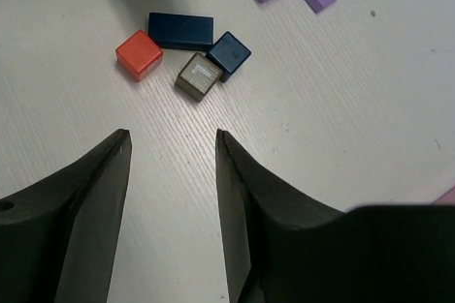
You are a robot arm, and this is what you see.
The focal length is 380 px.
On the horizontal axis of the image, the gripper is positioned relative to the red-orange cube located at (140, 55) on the right.
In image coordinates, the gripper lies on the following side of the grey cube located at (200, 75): left.
